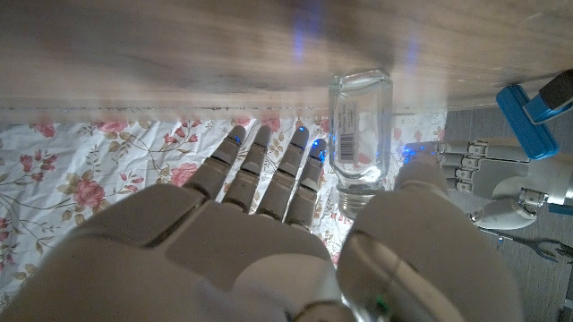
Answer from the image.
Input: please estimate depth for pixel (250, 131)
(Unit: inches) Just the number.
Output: 22.6
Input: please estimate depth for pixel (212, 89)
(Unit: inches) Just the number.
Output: 6.4
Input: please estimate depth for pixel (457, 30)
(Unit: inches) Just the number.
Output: 3.0
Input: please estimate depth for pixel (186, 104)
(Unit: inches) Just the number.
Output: 9.2
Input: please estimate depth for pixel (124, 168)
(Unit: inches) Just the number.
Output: 18.3
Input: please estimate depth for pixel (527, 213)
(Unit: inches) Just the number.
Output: 10.9
